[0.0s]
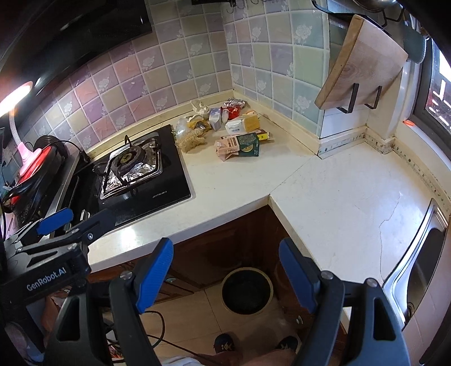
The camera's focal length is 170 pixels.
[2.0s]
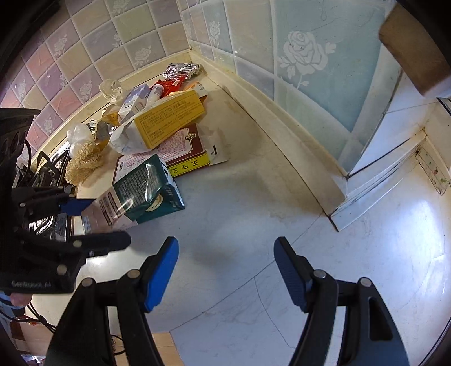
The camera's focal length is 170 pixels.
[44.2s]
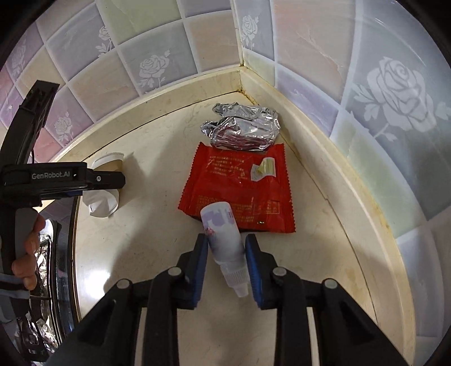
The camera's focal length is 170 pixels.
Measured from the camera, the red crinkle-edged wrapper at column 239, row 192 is 5.8 in away.
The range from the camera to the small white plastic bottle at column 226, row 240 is 4.5 in.
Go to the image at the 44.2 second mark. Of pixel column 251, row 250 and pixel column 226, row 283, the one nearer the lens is pixel column 251, row 250.
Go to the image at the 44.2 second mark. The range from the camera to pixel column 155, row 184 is 7.1 in.
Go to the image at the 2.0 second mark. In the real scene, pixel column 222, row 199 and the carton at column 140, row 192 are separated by 3.1 in, point to point.
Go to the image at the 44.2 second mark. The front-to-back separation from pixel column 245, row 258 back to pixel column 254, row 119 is 1.6 in.
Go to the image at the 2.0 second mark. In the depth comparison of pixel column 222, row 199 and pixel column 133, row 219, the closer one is pixel column 133, row 219.
